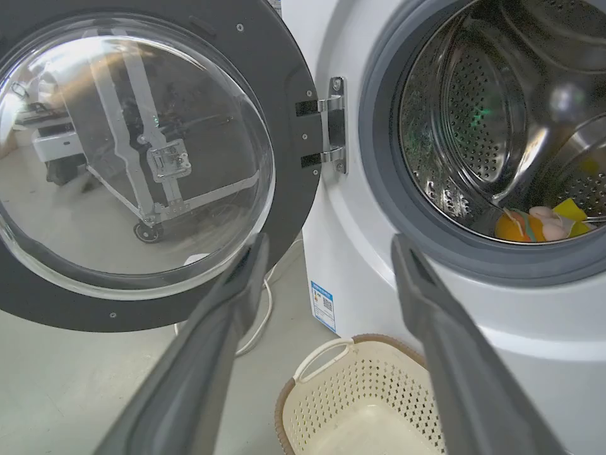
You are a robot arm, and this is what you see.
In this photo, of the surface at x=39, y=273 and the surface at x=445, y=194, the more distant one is the surface at x=445, y=194.
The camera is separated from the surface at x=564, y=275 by 0.294m.
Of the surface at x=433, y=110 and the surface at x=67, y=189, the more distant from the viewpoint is the surface at x=433, y=110.
